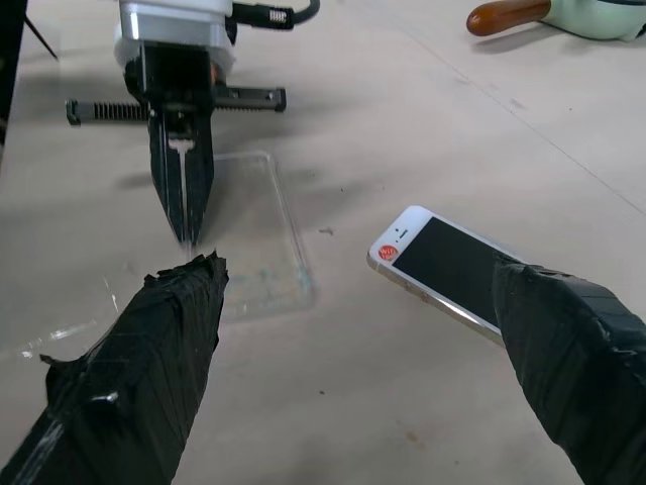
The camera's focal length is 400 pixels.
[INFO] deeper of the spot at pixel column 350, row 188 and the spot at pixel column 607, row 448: spot at pixel column 350, row 188
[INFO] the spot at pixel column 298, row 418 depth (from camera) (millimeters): 161
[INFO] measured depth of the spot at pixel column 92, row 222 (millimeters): 228
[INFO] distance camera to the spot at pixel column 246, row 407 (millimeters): 163
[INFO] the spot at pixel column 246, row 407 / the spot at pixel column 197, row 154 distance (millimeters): 135
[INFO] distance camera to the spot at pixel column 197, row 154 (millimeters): 220
